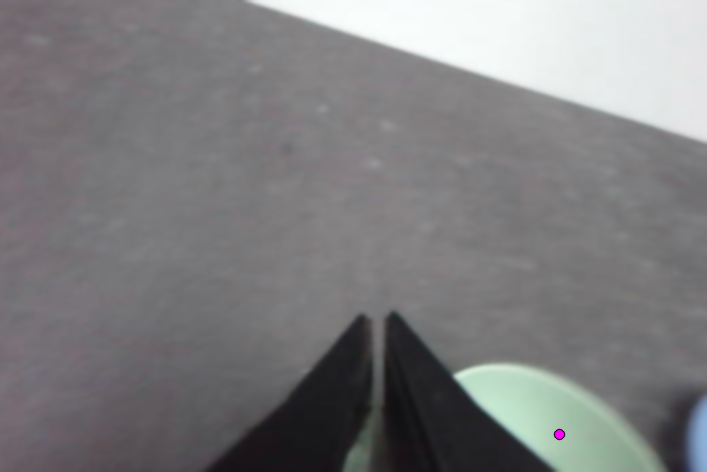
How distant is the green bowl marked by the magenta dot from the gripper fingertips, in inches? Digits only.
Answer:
9.5
